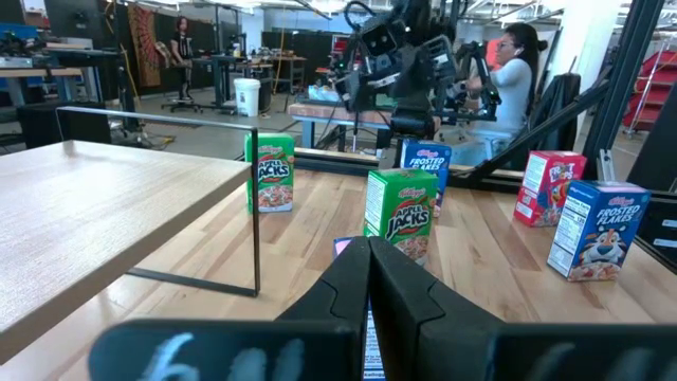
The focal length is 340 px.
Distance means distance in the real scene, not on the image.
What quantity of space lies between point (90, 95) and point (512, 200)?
450.9cm

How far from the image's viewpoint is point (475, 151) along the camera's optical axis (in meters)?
2.04

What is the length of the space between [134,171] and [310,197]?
1.263 feet

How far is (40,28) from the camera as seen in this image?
3504mm

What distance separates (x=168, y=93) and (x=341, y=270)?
5714mm

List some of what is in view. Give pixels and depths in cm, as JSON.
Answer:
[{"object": "white bin", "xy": [246, 95], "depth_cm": 486.2}]

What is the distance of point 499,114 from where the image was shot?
191.2cm

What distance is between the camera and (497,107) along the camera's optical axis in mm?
1902

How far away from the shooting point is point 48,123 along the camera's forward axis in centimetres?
289.6

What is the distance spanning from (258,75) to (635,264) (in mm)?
4991

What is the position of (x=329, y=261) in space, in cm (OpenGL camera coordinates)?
(-1.4, -8.7, -43.8)

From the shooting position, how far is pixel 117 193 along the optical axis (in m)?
0.23

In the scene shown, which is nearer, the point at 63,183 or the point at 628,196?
the point at 63,183

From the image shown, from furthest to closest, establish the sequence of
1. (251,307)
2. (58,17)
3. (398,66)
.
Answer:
(58,17) > (398,66) > (251,307)

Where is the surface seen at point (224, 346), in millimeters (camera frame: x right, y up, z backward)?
(-12, -16, -35)

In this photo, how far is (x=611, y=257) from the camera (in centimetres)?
42.2

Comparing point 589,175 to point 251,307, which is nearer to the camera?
point 251,307

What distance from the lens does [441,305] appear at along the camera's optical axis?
64mm
